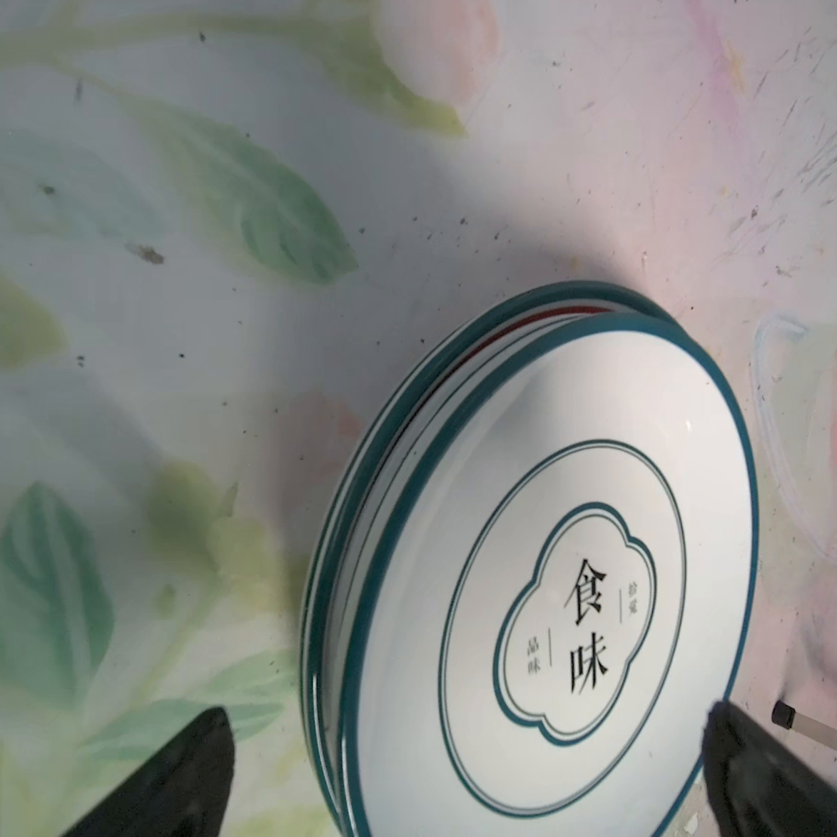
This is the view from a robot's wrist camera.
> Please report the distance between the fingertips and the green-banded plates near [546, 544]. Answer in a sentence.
From the end effector fingertips to the green-banded plates near [546, 544] it is 6.6 centimetres.
